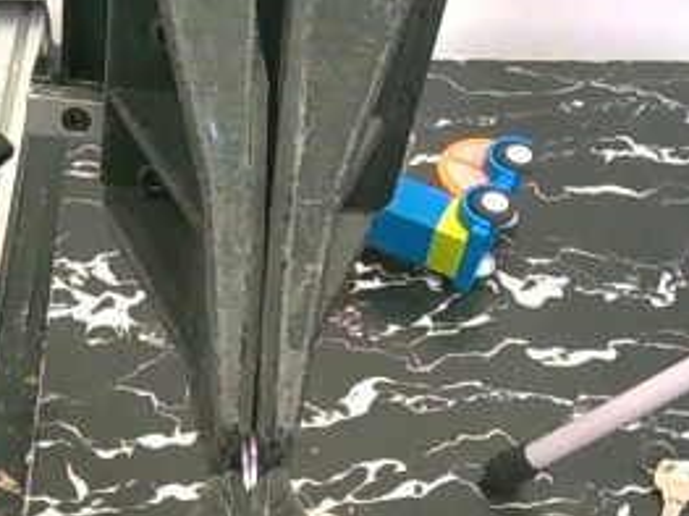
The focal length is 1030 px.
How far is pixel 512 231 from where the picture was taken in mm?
670

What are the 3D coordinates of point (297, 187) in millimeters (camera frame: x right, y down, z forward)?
(-7, -10, 152)

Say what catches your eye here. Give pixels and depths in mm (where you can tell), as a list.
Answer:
- keyring (247,464)
- small pale key (679,491): 537 mm

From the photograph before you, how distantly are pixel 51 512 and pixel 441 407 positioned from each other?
0.707 feet

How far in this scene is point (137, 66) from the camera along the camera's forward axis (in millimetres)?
178

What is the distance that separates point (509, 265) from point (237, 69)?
0.509 meters

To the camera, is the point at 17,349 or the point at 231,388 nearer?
the point at 231,388

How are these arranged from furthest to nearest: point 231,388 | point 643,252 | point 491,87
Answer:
point 491,87 → point 643,252 → point 231,388

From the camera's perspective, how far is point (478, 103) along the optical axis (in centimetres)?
76.4

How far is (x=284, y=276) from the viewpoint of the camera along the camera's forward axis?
0.490 feet

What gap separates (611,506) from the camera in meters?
0.529

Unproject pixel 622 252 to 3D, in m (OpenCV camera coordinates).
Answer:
(0.174, -0.002, 0.665)

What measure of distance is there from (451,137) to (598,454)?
26.6cm

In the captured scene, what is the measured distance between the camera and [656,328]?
622mm

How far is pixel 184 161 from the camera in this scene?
165 mm

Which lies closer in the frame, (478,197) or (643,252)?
(478,197)

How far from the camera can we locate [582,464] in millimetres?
546

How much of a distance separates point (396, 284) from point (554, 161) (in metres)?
0.168
